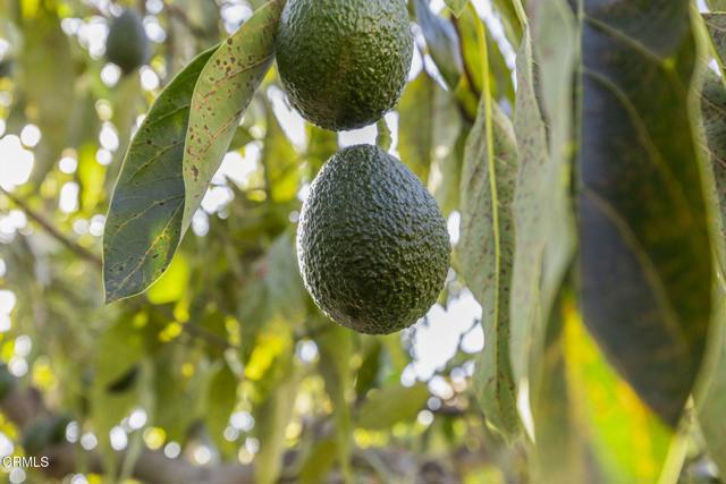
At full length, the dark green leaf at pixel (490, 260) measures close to 170 mm.
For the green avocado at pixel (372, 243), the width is 76 mm.
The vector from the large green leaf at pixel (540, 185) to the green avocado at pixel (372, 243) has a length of 183 mm.
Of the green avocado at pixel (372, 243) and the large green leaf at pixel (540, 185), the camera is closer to the large green leaf.
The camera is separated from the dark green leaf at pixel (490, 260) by 644 mm.
